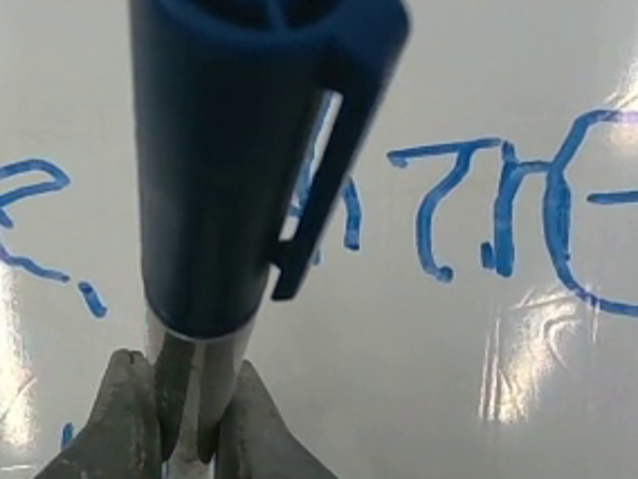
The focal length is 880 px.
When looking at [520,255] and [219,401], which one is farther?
[520,255]

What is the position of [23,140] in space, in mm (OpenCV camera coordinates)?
(-65, -22, 188)

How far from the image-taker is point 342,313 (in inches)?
7.41

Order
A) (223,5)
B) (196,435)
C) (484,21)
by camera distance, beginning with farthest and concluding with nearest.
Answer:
(484,21) > (196,435) > (223,5)

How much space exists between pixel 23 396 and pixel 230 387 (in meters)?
0.100

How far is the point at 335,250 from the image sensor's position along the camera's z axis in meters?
0.188

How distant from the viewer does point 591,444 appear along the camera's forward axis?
0.188 m

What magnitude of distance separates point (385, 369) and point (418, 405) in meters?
0.010

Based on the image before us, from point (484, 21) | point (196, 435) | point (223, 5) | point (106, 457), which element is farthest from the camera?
point (484, 21)

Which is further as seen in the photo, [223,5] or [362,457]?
[362,457]

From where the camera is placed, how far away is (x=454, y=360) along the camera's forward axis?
0.188 meters

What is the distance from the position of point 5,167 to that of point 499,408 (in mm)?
118

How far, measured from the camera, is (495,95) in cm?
18.7

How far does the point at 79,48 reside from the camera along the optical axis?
0.614ft

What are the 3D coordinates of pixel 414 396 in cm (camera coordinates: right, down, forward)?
(2.0, 3.3, 18.8)

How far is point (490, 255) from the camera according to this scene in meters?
0.188

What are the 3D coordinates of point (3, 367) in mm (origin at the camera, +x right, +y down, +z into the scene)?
(-70, 29, 189)

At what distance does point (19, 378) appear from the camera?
0.619 ft

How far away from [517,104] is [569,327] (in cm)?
4.7

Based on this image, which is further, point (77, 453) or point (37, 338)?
point (37, 338)

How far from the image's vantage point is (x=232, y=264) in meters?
0.072

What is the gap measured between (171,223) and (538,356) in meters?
0.136
